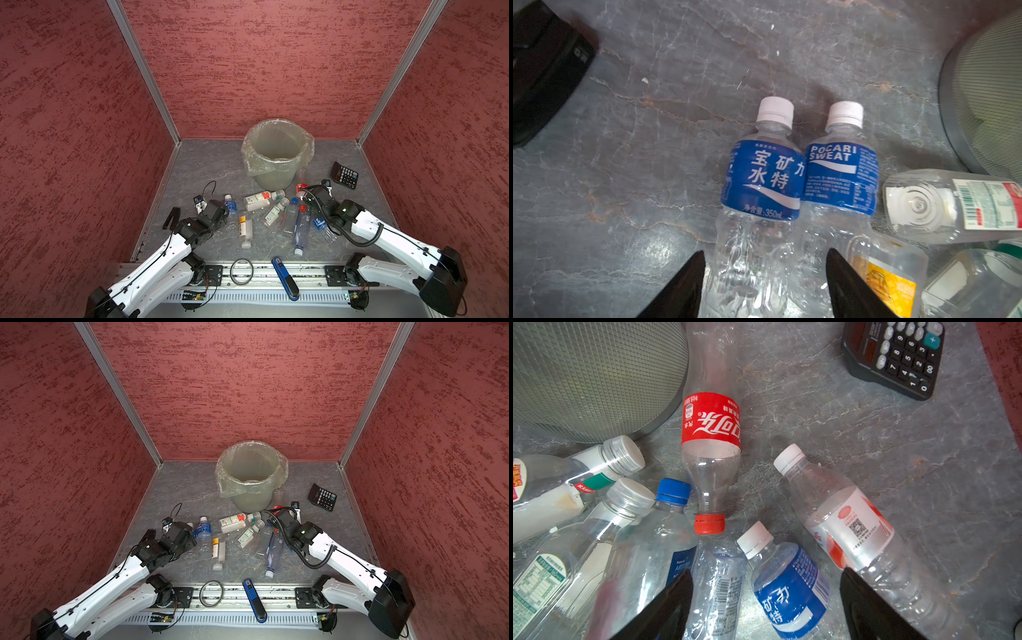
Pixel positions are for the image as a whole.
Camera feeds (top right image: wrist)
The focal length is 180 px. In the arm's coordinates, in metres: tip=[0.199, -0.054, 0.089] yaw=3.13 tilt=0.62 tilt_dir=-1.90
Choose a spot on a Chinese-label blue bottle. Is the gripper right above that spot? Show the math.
Chinese-label blue bottle: pixel (761, 179)
Spot straight below the gripper: (745, 224)
Offset right in the picture ≈ 0.003 m
Offset up in the picture ≈ 0.040 m
Picture right, in the arm's axes = (cos(yaw), sin(yaw)) = (cos(3.13), sin(3.13)) = (-1.000, 0.012)
Picture up, in the arm's axes = (-sin(yaw), cos(yaw)) = (-0.012, -1.000)
Move = offset right × picture right + offset up × picture up = 0.003 × (-1.000, 0.012) + 0.040 × (-0.012, -1.000) = (-0.003, -0.040) m
Target = tip + move = (0.199, -0.054) + (-0.003, -0.040) = (0.196, -0.094) m
Length of the move = √((-0.003)² + (-0.040)²) = 0.040 m
Lined up (within 0.02 m)? 0.040 ≥ 0.02, so no
